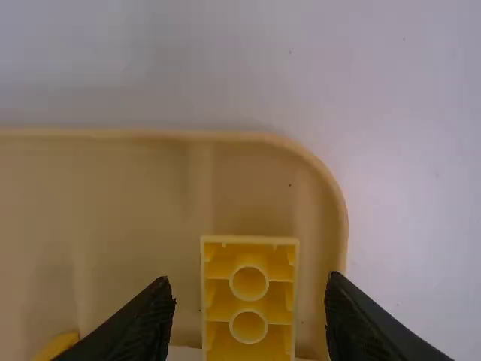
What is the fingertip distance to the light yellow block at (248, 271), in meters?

0.006 m

